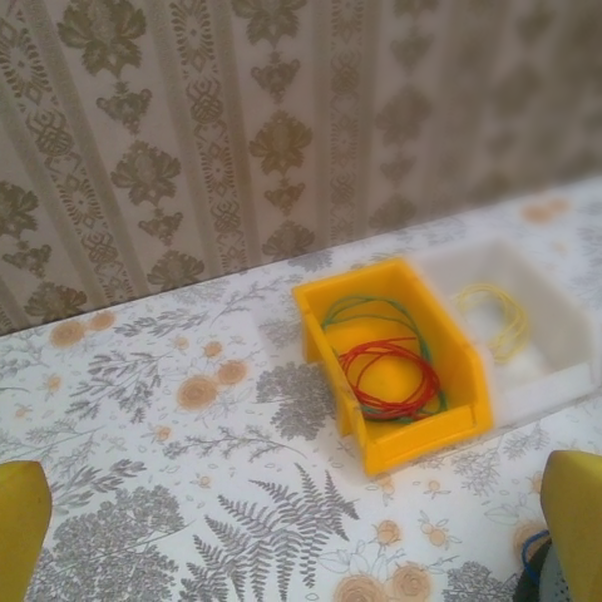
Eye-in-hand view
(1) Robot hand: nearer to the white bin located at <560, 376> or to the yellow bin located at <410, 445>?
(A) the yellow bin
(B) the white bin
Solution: (A)
